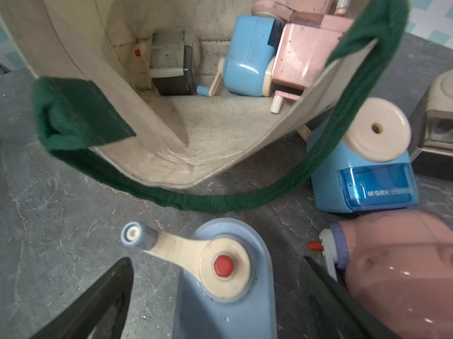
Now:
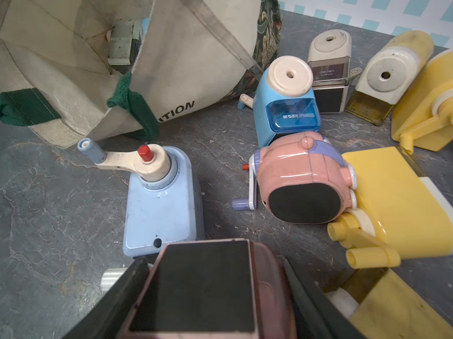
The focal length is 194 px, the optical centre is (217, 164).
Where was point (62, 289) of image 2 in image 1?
out of view
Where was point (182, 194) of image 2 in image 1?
[261, 321]
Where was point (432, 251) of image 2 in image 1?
out of view
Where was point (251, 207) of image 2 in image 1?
hidden
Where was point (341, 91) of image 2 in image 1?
out of view
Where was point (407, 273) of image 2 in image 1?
out of view
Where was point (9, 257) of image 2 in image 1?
[12, 304]
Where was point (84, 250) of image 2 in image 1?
hidden
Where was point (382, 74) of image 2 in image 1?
out of view
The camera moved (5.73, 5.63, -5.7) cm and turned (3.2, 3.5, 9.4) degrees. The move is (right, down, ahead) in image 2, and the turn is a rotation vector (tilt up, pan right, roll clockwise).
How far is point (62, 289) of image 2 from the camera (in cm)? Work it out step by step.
Same point in image 1: out of view, so can't triangulate
Estimated depth: about 18.1 cm
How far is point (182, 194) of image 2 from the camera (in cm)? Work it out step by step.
Same point in image 1: (261, 321)
Lens distortion: small, but non-square pixels can throw off triangulation
Estimated depth: about 15.7 cm
